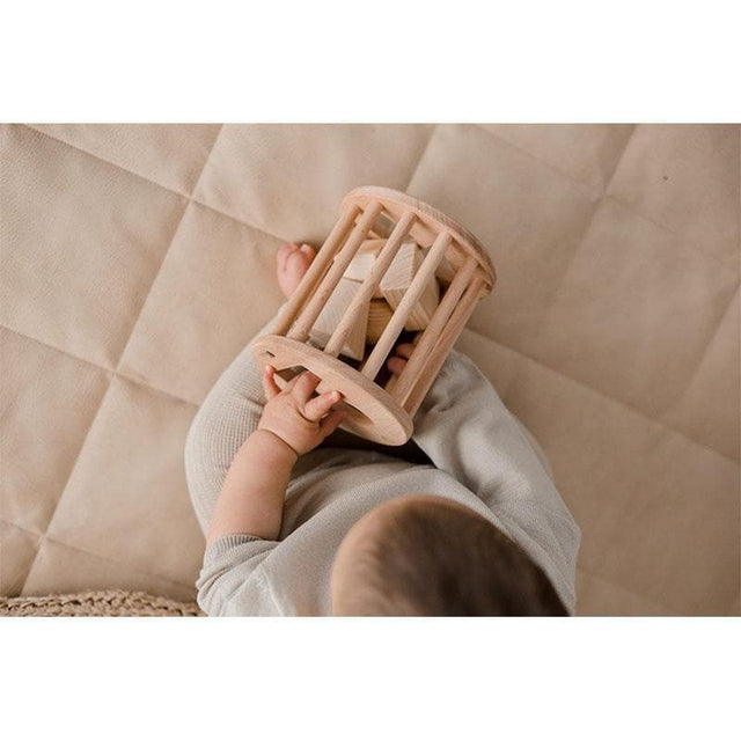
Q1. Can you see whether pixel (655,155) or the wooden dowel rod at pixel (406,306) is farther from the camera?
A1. Pixel (655,155)

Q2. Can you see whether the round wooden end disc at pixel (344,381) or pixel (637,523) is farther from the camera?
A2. Pixel (637,523)

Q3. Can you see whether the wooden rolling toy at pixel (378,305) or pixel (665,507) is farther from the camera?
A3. Pixel (665,507)

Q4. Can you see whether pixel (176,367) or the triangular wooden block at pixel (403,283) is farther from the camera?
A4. Pixel (176,367)

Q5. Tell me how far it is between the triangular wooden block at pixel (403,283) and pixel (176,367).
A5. 233mm

